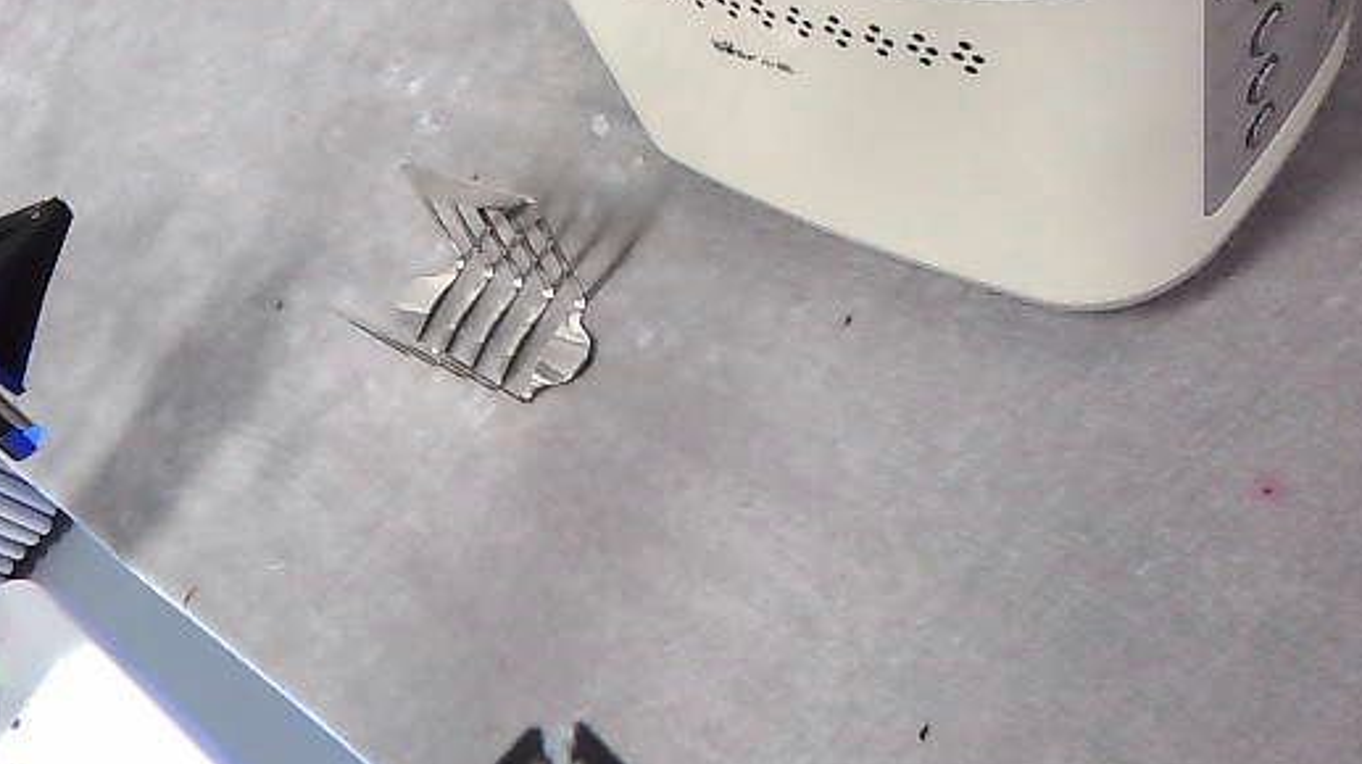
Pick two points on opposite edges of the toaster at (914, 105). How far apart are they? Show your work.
Physical span ≈ 23.8 cm
Opposite edges: (630, 105), (1321, 105)
Span in the image = 1321 - 630 = 691 px
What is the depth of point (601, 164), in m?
0.55
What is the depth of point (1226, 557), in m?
0.38
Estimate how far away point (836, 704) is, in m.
0.41
